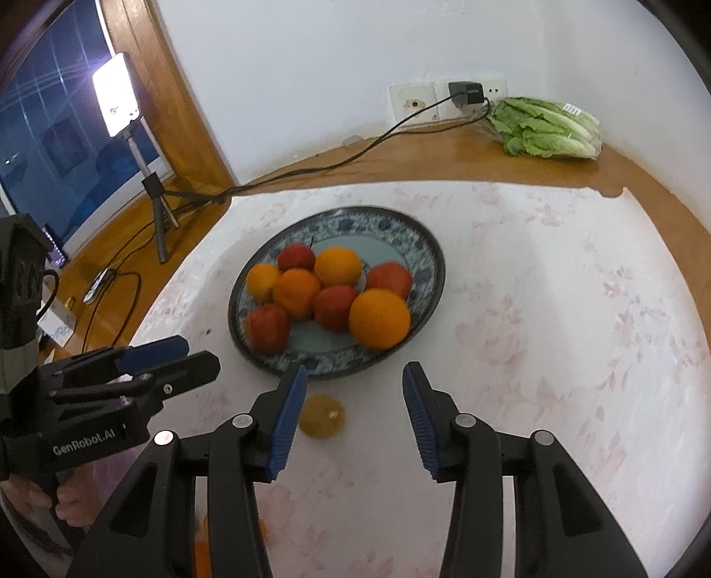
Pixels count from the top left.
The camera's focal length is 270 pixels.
Prompt: How far is the smooth pale floral cloth at [556, 311] to the blue-patterned ceramic plate at [427, 249]? Use a full sentence.
Response: The smooth pale floral cloth at [556, 311] and the blue-patterned ceramic plate at [427, 249] are 11.1 cm apart.

Prompt: Is the small yellow-orange fruit at [321, 416] farther from the camera than pixel [530, 109], or is it the other way around? Use a full sentence.
Response: Depth comparison of the small yellow-orange fruit at [321, 416] and pixel [530, 109]: the farther is pixel [530, 109].

Prompt: camera to the varnished orange wooden tabletop at [445, 151] distance pls
Use a full sentence.
Response: The camera is separated from the varnished orange wooden tabletop at [445, 151] by 35.5 cm.

Prompt: Please determine how far apart pixel [544, 356] and the varnished orange wooden tabletop at [445, 151] are. Use a full sentence.
Response: The real-world distance between pixel [544, 356] and the varnished orange wooden tabletop at [445, 151] is approximately 33.6 cm.

Prompt: Which sits in front relative to the camera, the round blue-and-white ceramic plate at [402, 236] or the smooth pale floral cloth at [556, 311]? Use a full sentence.
Response: Of the round blue-and-white ceramic plate at [402, 236] and the smooth pale floral cloth at [556, 311], the one in front from the camera's view is the smooth pale floral cloth.

Prompt: Give me the depth of the blue-patterned ceramic plate at [427, 249]. Use a full sentence.
Response: The distance from the camera to the blue-patterned ceramic plate at [427, 249] comes out to 20.7 cm.

Prompt: please estimate depth for pixel [493, 260]
Use a full sentence.
Response: Seen from the camera, pixel [493, 260] lies at a depth of 20.1 cm.

Prompt: Say which is nearer to the lens: pixel [289, 114] or pixel [216, 266]. Use a full sentence.
Response: Between pixel [289, 114] and pixel [216, 266], the lens is nearest to pixel [216, 266].

